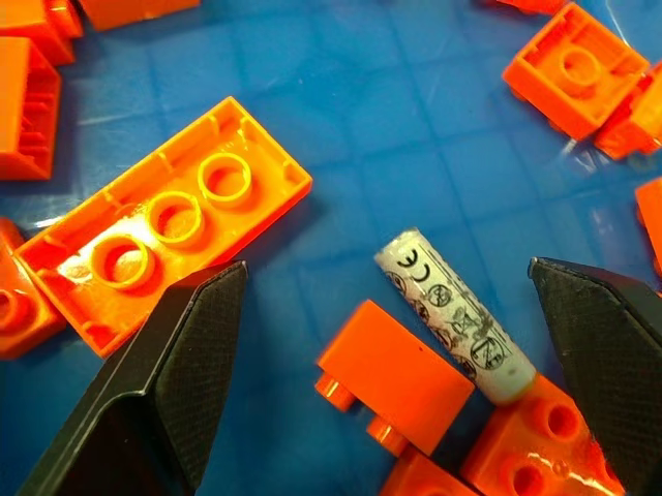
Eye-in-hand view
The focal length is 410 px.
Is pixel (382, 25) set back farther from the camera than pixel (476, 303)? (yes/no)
Yes
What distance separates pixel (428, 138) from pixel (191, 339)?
Best guess: 8.9 cm.
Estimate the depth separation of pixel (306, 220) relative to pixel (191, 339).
Looks like 4.1 cm.
